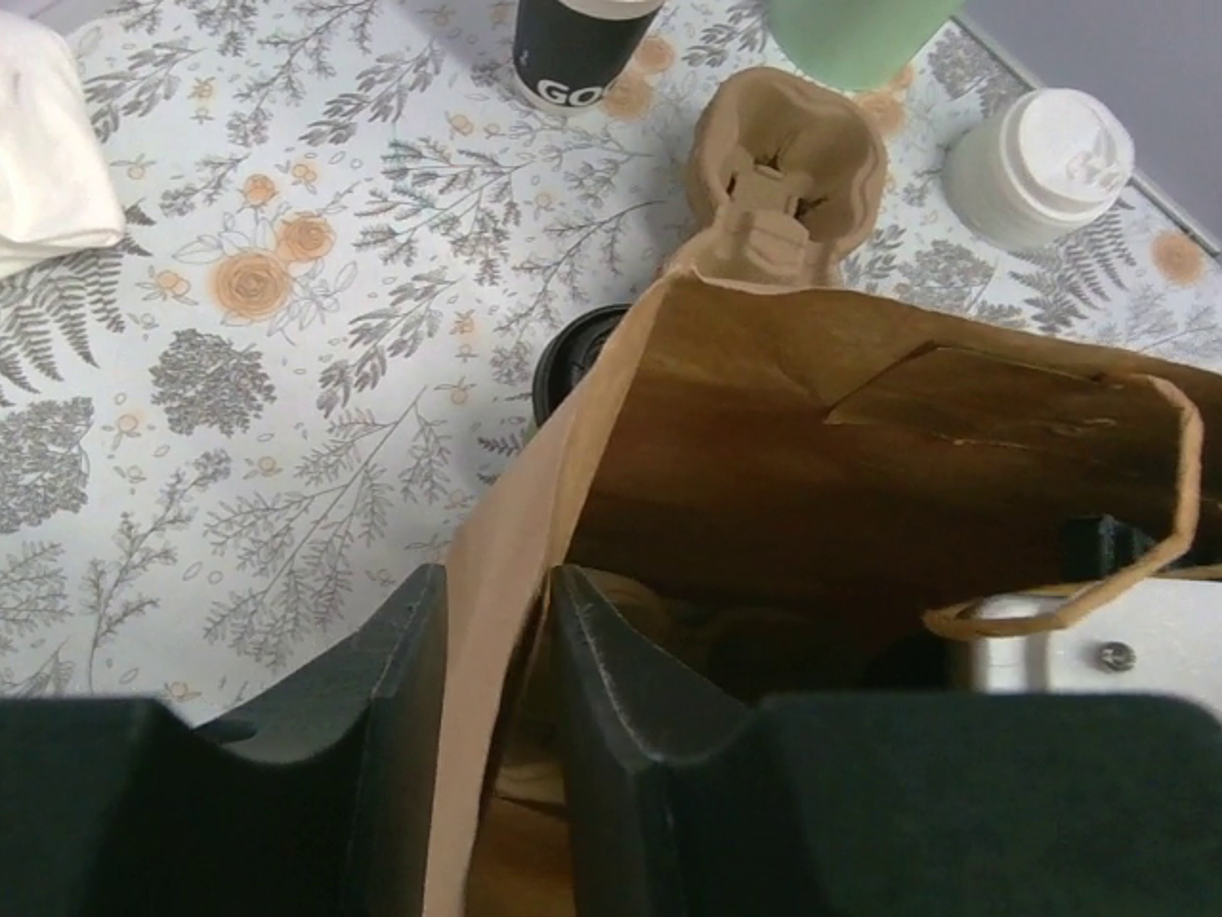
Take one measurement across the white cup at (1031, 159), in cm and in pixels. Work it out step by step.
Physical size ≈ 8.7 cm
Opposite edges: (998, 113), (1080, 226)
Apparent size = √((1080 - 998)² + (226 - 113)²) = 140 px
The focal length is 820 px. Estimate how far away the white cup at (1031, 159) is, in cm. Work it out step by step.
Depth = focal length × physical size / apparent size = 820 × 8.7 / 140 = 51.0 cm
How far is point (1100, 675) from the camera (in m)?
0.141
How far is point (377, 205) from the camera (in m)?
0.469
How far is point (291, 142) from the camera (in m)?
0.469
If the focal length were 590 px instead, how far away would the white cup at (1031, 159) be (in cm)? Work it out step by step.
Depth = focal length × physical size / apparent size = 590 × 8.7 / 140 = 36.7 cm
